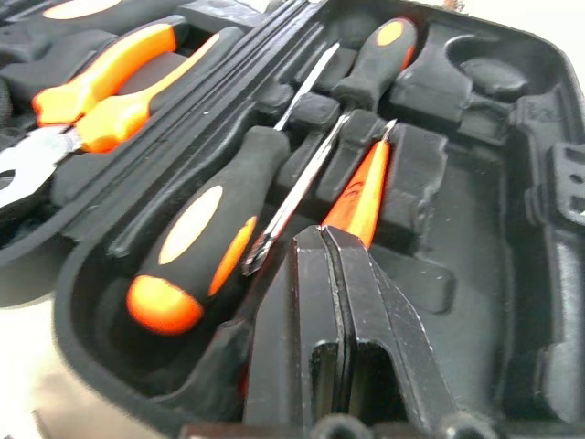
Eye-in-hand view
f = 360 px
The point at (60, 144) appears at a camera distance of 4.9 in.
Looking at the tool case at (511, 275) and the point at (290, 111), the camera sits closer to the tool case at (511, 275).
The distance separating the tool case at (511, 275) and the point at (196, 197) is roughly 4.4 in.
Straight-line distance, the point at (290, 111) to the point at (558, 402): 5.1 in.
Looking through the camera, the point at (558, 402) is about 3.4 in away.
